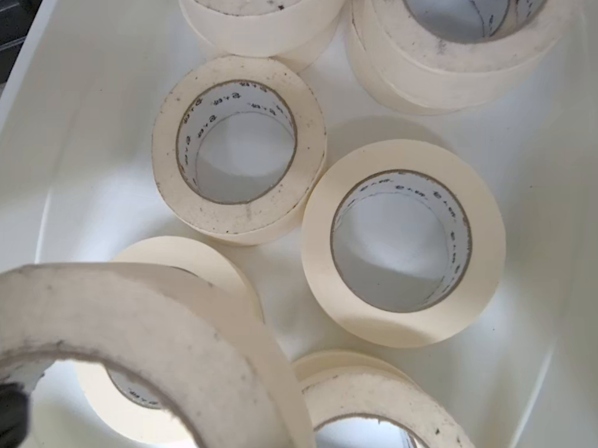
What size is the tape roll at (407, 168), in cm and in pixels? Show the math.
True size ≈ 11.6 cm
Opposite edges: (403, 139), (403, 347)
Apparent size = 347 − 139 = 208 px
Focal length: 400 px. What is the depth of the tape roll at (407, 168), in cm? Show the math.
Distance from the camera = focal length × true size / apparent size = 400 × 11.6 / 208 = 22.3 cm
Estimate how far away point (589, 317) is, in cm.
18.8
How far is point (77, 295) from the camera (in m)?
0.084
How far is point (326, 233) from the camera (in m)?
0.239
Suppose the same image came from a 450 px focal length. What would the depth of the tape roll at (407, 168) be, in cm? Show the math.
Distance from the camera = focal length × true size / apparent size = 450 × 11.6 / 208 = 25.1 cm
